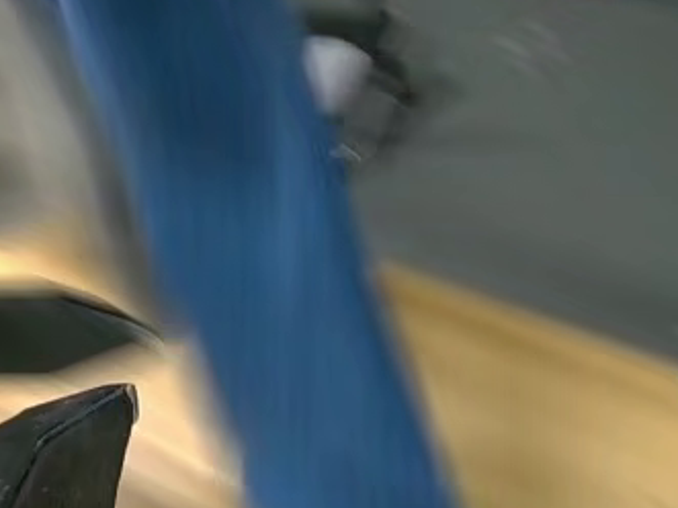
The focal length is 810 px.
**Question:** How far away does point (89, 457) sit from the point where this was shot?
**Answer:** 0.087m.

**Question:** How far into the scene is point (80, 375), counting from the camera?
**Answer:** 0.199m.

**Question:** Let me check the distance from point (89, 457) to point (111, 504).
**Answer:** 0.013m.

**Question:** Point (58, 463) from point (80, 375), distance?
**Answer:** 0.127m.

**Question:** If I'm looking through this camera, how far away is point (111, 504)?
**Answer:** 0.097m.

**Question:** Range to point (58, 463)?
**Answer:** 0.078m.

